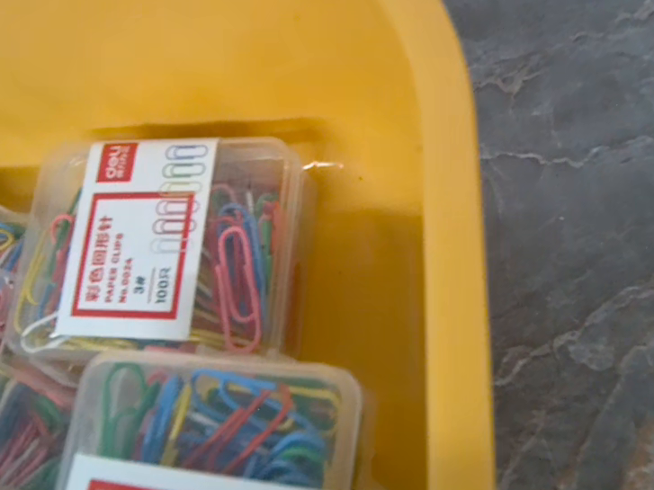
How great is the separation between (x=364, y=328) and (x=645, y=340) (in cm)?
6.7

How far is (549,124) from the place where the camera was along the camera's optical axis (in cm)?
15.1

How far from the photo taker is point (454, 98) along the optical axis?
82mm

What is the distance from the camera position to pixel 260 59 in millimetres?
142

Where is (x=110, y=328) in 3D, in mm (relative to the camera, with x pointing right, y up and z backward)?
(-48, -18, -150)

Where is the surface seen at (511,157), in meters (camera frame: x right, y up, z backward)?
(0.049, 0.021, -0.153)

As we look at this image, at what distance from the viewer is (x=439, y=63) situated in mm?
85

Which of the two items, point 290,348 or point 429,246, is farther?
point 290,348

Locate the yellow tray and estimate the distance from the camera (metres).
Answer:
(448, 272), 0.076 metres

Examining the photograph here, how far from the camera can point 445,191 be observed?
79 millimetres

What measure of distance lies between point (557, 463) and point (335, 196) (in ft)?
0.271

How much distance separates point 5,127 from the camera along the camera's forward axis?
0.186 meters

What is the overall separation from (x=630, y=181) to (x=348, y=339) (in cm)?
7.9

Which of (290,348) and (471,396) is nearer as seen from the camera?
(471,396)

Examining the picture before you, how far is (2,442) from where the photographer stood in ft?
0.513

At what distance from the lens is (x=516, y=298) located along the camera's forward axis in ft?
0.468

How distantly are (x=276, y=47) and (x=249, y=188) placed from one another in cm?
3.1

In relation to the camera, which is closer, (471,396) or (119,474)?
(471,396)
